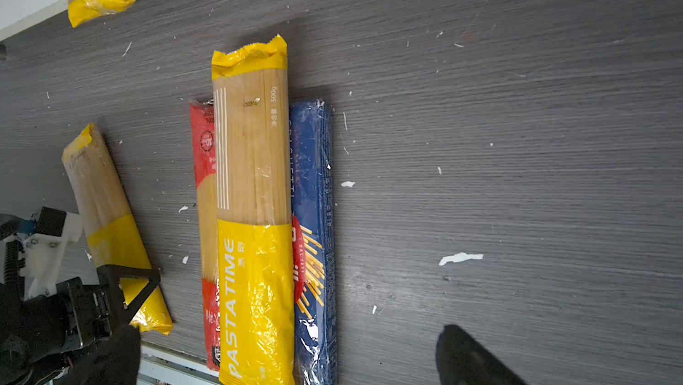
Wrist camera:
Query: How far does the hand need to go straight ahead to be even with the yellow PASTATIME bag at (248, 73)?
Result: 22.4 centimetres
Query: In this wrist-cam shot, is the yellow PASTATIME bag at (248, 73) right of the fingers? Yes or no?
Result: No
